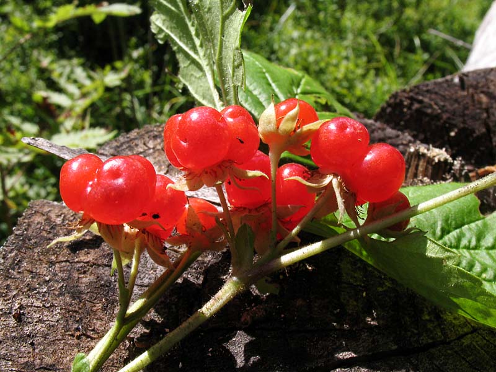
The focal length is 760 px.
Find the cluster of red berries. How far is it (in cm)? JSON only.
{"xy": [236, 155], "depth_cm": 10.0}
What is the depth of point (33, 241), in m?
0.12
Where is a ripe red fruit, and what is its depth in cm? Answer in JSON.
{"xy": [121, 190], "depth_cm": 9.5}
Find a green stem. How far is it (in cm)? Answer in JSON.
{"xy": [273, 175], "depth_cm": 10.2}
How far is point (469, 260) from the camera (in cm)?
11.5
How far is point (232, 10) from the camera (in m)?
0.12
